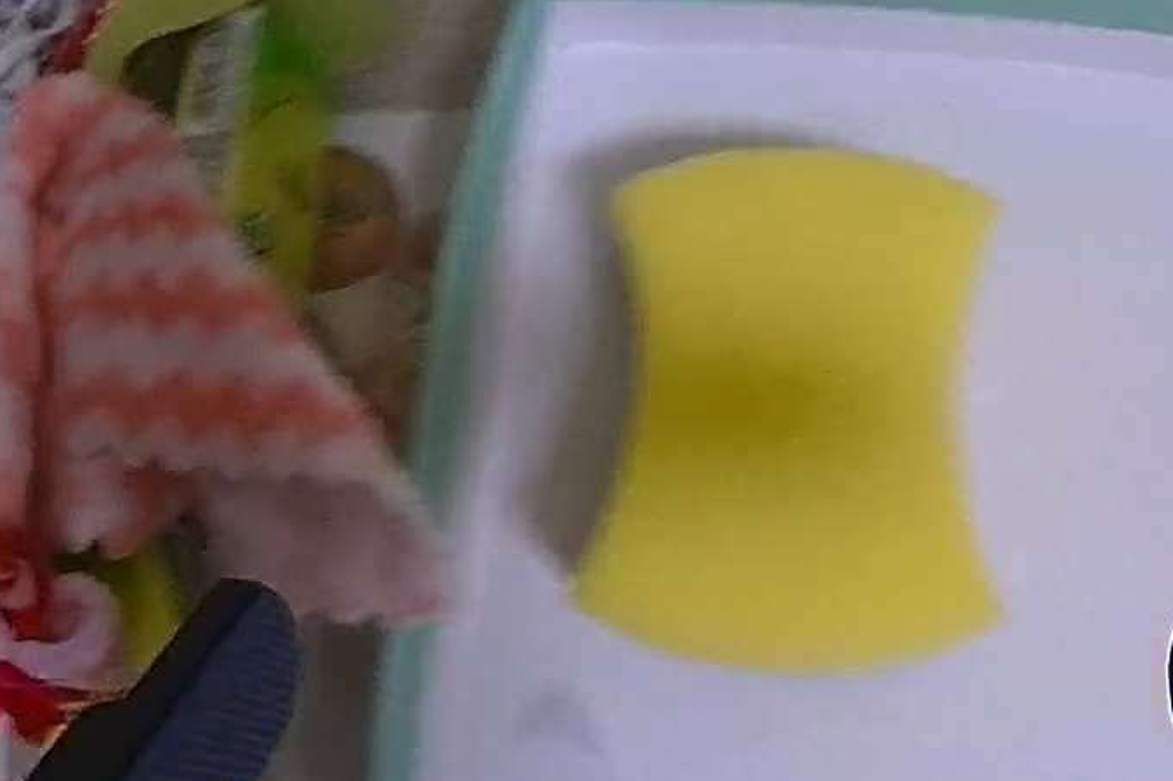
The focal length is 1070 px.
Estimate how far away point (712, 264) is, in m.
0.199
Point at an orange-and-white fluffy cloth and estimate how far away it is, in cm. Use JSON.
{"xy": [132, 374], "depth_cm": 17.1}
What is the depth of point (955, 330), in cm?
19.3
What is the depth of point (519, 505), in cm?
21.7
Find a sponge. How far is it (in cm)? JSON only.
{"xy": [788, 498], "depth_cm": 18.3}
